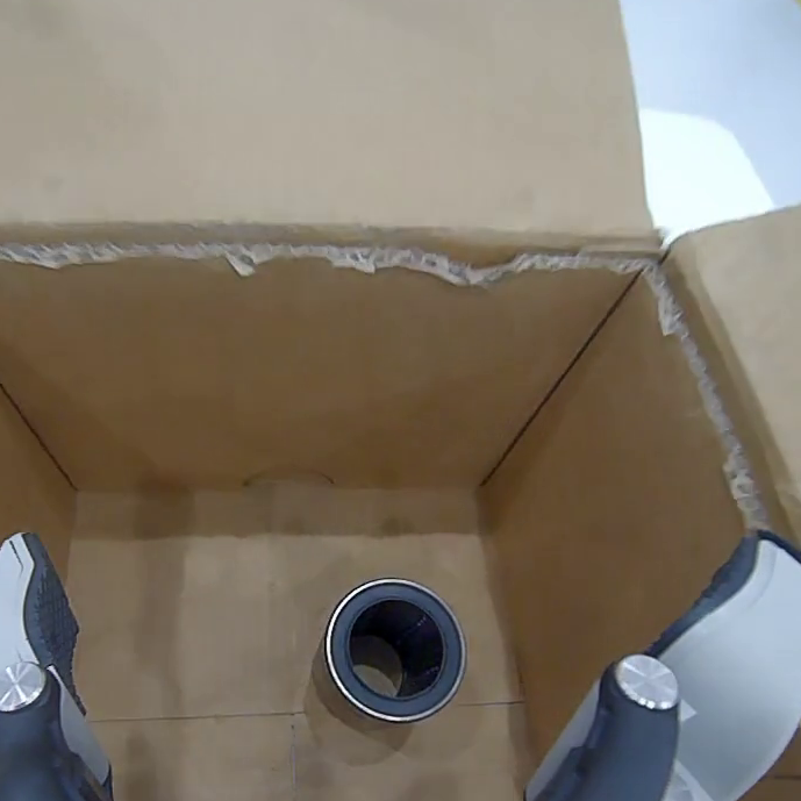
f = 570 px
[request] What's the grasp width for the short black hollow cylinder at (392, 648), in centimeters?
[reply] 5.2 cm
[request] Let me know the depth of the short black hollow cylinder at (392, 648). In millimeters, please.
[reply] 254 mm
